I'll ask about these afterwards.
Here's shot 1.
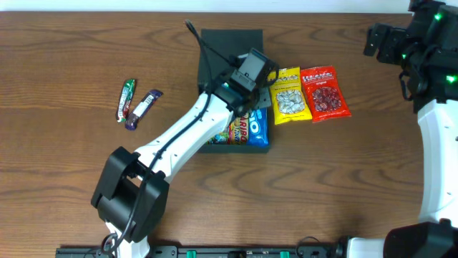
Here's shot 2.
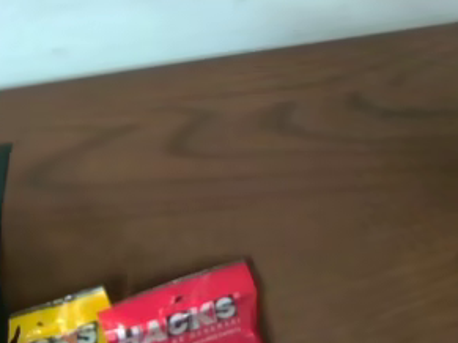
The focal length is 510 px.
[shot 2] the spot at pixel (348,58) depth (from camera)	48.4 centimeters.
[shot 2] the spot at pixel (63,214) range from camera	45.3 centimeters.
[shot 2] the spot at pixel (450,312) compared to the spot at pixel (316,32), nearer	The spot at pixel (450,312).
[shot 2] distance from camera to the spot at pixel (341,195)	42.5 centimeters.
